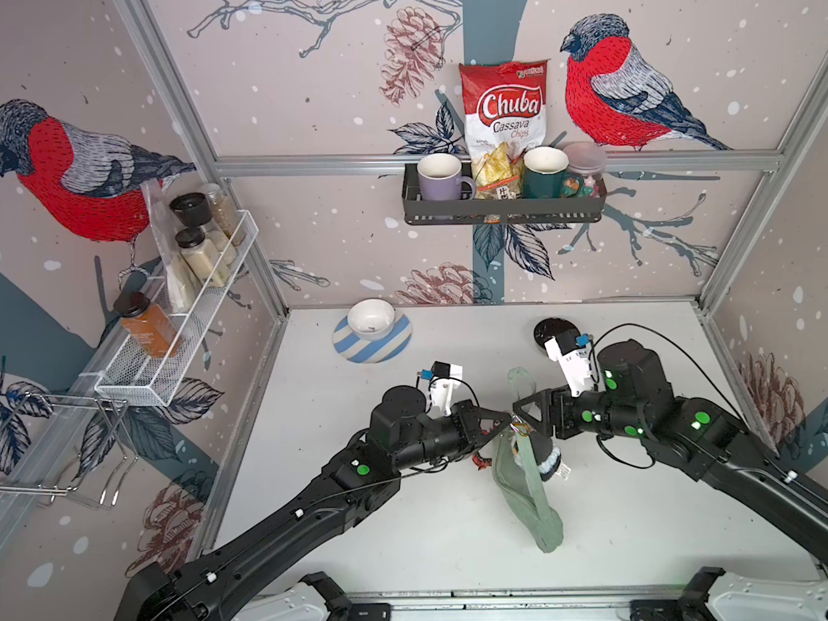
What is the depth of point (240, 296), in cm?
108.8
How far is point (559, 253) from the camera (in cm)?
119.5
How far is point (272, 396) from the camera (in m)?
1.059
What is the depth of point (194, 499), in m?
0.905
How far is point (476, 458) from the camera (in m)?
0.860
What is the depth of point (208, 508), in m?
0.934
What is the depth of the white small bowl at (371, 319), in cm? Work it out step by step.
Real size ~ 12.0 cm
Opposite edges: (347, 319), (395, 319)
Size in pixels = 395 - 347 = 48 px
Focal length ~ 450 px
Distance from the camera = focal length * real size / size in pixels = 450 * 12.0 / 48 = 112.5 cm
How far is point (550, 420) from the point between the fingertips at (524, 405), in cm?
9.3
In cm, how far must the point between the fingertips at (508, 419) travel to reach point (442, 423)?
12.0
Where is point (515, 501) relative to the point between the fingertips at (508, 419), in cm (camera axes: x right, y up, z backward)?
1.3, -14.1, -3.1
